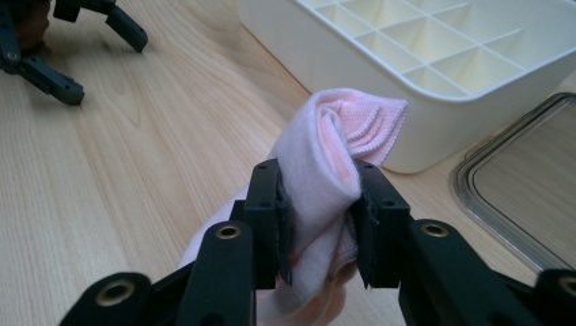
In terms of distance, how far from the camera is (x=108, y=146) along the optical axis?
225 mm

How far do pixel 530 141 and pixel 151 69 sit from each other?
1.128 feet

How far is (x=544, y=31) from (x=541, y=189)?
0.143 meters

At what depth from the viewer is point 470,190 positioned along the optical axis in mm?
206

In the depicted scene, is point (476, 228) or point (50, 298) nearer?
point (50, 298)

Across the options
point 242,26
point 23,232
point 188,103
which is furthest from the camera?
point 242,26

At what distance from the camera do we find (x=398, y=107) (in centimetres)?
9.8

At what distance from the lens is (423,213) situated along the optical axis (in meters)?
0.197

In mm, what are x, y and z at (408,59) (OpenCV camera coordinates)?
(96, -82, 233)

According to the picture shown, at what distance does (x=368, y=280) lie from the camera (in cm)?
7.5

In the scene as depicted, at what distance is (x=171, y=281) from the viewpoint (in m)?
0.062

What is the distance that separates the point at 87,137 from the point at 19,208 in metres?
0.065

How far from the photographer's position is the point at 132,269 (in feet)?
0.549

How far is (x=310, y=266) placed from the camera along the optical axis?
84 millimetres

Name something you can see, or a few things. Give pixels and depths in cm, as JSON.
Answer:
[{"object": "folded pink cloth", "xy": [326, 170], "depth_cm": 7.9}, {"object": "white compartment tray", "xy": [435, 61], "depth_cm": 22.5}]

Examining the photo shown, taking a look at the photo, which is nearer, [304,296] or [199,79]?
[304,296]

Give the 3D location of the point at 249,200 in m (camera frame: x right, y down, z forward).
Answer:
(-0.010, 0.009, 0.074)

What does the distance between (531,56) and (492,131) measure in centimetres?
9.4
